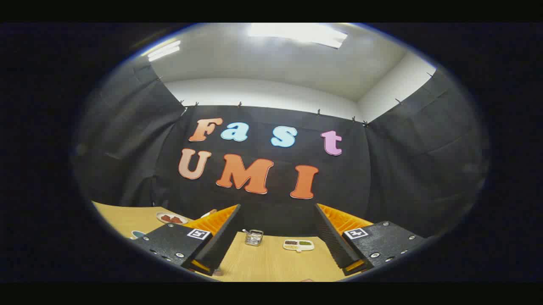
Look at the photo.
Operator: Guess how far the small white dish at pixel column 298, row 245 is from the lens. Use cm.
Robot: about 72.4 cm
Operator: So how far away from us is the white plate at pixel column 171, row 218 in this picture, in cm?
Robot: about 64.8 cm
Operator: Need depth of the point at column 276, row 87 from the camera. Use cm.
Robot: about 188.5 cm
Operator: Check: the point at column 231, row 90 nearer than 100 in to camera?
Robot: yes
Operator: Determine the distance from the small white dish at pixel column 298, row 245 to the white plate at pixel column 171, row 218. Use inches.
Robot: about 34.2 in
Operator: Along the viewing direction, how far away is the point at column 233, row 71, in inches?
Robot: about 67.5 in
